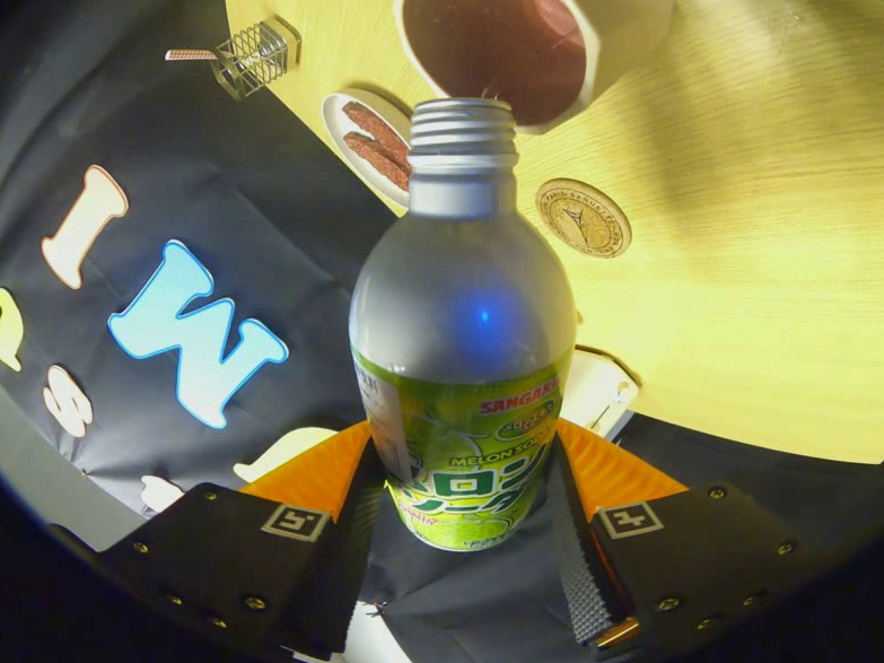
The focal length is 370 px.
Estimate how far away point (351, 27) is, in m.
0.284
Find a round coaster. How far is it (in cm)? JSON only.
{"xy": [583, 217], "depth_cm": 31.5}
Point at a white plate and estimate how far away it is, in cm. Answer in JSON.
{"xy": [340, 127], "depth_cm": 46.2}
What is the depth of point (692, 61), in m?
0.140
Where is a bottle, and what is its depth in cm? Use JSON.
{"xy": [464, 341], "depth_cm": 7.9}
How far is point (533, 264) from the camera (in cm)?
8.7
